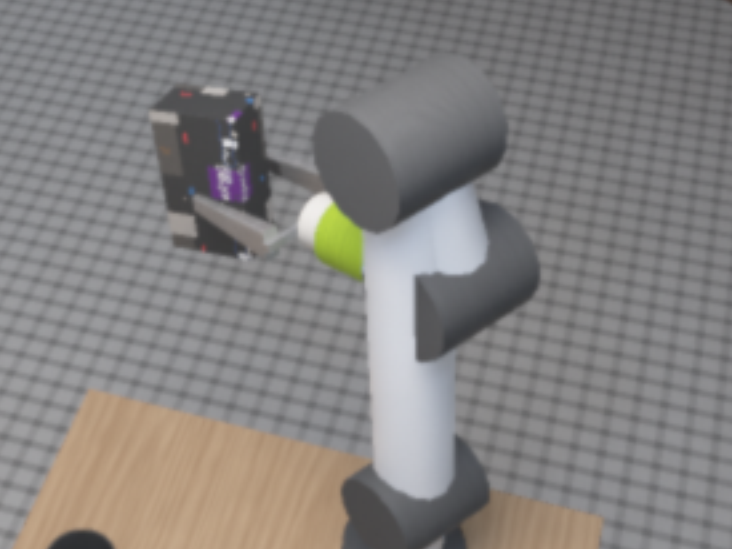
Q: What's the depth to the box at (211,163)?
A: 1.28 metres.
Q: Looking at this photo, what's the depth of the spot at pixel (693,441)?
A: 2.49 metres.
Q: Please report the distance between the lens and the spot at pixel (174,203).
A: 1.33 metres.
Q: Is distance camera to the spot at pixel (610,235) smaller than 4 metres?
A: Yes.
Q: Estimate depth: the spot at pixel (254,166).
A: 1.30 metres.
